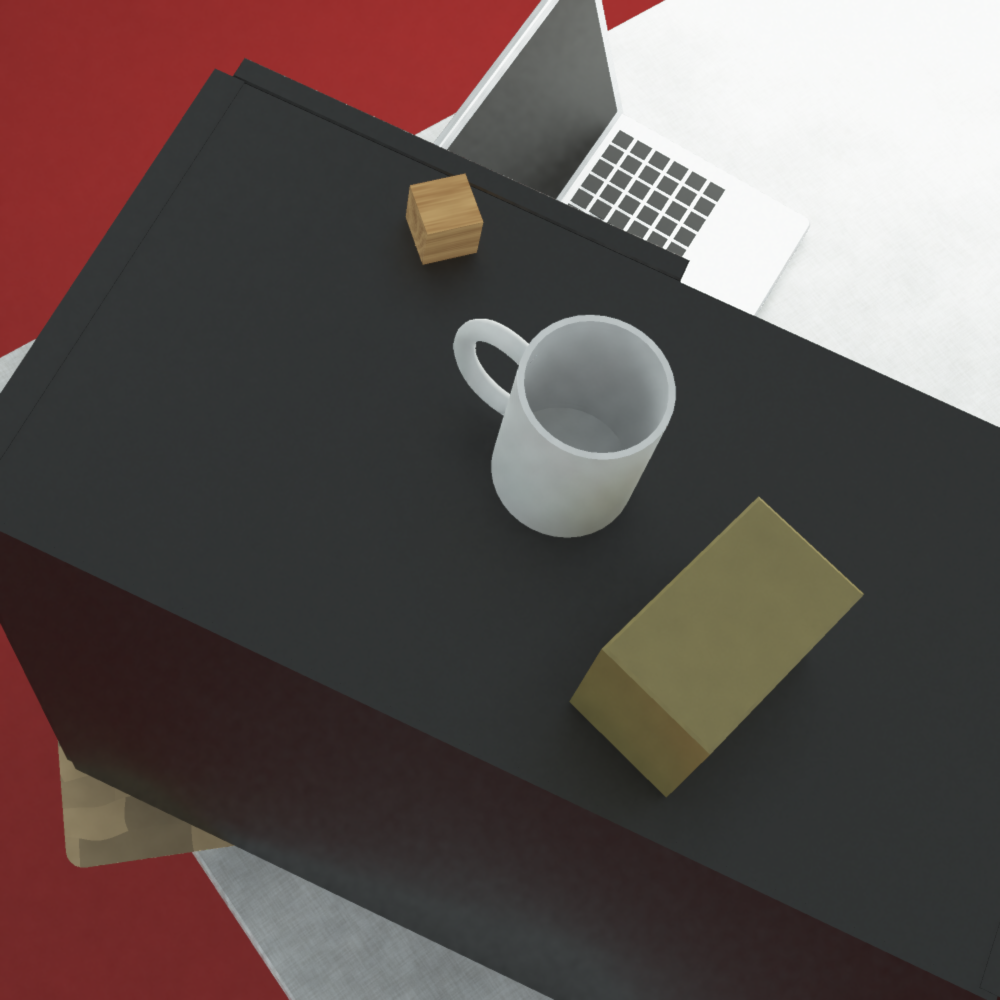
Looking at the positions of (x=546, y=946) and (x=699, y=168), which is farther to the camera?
(x=699, y=168)

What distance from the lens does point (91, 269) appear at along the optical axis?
0.801 meters

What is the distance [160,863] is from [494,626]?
1.174 metres

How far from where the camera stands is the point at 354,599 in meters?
0.754

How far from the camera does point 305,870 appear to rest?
117.7 cm

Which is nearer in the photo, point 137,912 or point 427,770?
point 427,770

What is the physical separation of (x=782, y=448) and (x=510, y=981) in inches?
22.05

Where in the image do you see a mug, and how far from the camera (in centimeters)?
[581, 406], 79.7 centimeters

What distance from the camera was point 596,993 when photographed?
1.107 meters

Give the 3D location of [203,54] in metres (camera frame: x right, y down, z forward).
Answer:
(-0.403, -0.605, 2.231)

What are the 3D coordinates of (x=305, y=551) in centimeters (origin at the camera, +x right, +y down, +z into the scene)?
(-9.0, 2.4, 76.0)

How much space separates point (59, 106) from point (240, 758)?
1.463 m

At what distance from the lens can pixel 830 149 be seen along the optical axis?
1.526 metres

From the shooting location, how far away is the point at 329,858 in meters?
1.097

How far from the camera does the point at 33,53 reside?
2.198 meters

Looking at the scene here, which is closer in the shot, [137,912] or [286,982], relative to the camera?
[286,982]

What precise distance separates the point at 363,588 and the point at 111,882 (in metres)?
1.170

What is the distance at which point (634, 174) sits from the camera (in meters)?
1.471
